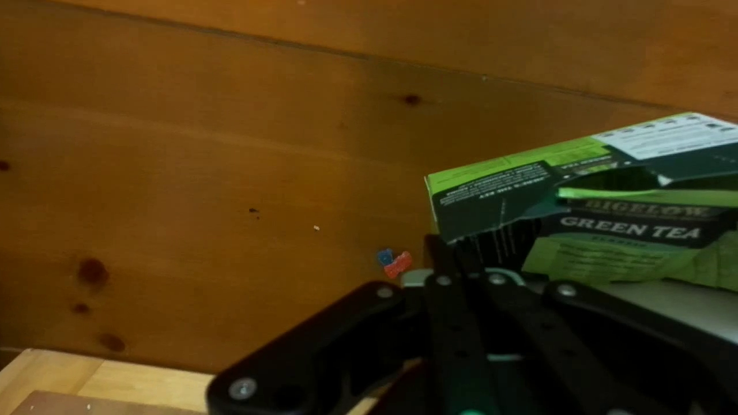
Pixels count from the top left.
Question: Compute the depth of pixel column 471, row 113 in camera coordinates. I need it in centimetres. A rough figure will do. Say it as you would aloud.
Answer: thirty-two centimetres

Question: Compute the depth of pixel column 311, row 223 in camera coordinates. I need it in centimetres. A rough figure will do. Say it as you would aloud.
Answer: thirty-six centimetres

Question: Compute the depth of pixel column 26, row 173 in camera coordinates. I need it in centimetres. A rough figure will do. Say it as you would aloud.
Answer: thirty-five centimetres

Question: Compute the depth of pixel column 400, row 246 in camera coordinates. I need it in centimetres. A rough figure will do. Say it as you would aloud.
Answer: thirty-six centimetres

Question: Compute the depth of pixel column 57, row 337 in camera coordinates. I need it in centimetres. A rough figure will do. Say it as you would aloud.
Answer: forty centimetres

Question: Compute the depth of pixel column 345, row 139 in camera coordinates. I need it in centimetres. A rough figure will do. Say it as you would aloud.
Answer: thirty-three centimetres

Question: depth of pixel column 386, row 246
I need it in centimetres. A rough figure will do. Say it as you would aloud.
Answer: thirty-six centimetres

